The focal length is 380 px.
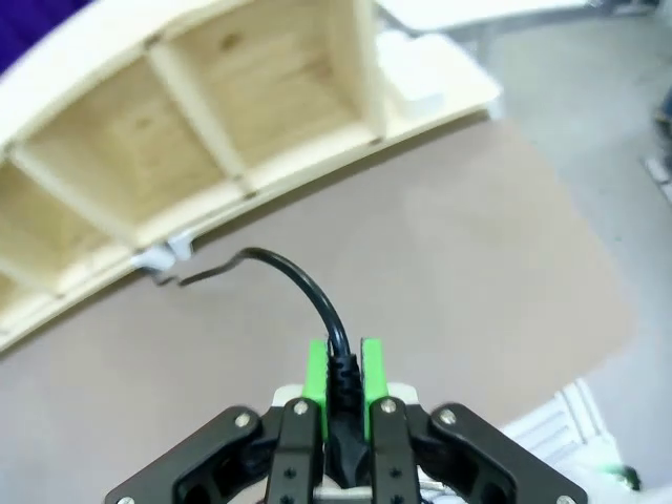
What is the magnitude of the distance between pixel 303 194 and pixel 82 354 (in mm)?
466

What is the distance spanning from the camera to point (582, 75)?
1717 millimetres

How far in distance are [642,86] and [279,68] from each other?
7.922 feet

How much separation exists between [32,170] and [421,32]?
2.564ft

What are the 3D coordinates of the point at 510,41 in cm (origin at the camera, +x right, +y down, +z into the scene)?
(107.3, -134.7, 188.8)

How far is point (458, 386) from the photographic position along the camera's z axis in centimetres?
42.7

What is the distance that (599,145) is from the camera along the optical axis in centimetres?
151.6

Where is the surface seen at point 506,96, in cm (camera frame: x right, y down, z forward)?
(88.9, -85.9, 171.8)

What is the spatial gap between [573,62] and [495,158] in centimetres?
200.8

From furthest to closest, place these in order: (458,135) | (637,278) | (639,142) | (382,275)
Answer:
(639,142), (637,278), (458,135), (382,275)

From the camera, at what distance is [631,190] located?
1.392 metres

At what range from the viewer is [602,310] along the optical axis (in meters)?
0.423

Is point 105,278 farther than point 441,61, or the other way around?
point 441,61

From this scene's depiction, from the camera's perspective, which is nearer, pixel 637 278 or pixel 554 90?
pixel 637 278

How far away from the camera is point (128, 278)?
0.569m

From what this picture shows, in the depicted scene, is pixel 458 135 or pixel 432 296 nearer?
pixel 432 296

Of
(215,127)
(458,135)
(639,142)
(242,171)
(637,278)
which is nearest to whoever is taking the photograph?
(215,127)

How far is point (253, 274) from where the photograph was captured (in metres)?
0.532

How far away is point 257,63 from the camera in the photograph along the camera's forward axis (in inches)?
20.34

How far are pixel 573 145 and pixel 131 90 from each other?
6.034ft

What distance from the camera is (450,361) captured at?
441mm

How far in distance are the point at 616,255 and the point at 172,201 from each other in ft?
5.371

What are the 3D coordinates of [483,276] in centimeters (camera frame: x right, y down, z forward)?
(19.4, 2.2, 47.5)
